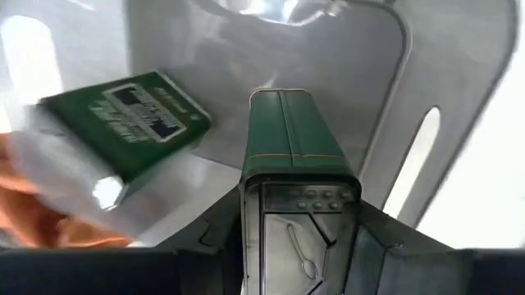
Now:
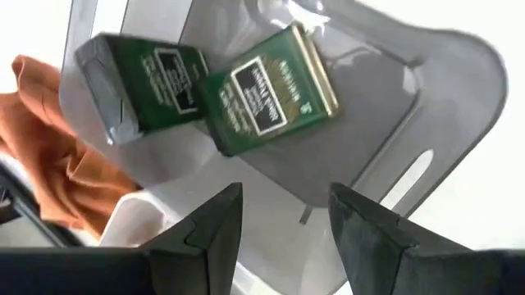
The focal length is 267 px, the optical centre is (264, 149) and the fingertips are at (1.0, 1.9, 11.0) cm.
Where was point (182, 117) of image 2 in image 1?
[167, 146]
